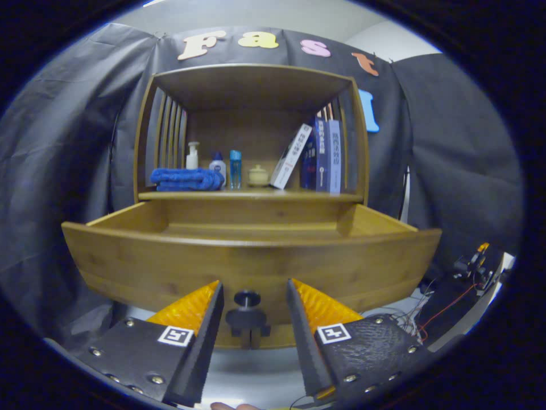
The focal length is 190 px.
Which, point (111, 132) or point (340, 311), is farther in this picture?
point (111, 132)

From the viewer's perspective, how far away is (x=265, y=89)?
0.495 m

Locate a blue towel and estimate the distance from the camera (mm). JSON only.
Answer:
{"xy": [186, 179], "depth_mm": 411}

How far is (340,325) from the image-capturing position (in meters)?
0.067

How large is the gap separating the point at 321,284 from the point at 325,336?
9.4cm

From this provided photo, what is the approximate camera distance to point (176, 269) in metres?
0.134

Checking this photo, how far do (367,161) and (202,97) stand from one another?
0.574m

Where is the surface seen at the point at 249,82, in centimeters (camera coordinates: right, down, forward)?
(-5.7, -42.6, 44.1)

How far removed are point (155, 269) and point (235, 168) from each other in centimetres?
55.0

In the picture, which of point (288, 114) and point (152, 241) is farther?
point (288, 114)

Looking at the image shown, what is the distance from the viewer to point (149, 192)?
38.4 centimetres

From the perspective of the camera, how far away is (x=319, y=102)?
58.4 centimetres

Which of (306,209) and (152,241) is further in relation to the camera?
(306,209)

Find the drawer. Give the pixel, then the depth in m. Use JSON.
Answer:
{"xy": [252, 259], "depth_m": 0.137}

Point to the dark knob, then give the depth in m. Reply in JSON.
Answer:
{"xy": [247, 299], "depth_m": 0.135}

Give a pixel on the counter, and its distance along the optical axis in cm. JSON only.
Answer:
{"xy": [252, 195], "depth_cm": 39.3}

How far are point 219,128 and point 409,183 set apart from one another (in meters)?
1.149

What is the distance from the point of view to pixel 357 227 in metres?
0.391

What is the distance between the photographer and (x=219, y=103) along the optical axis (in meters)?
0.595

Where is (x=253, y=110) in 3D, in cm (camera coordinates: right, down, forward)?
(-7.0, -45.5, 68.8)

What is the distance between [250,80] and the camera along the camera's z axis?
431 millimetres
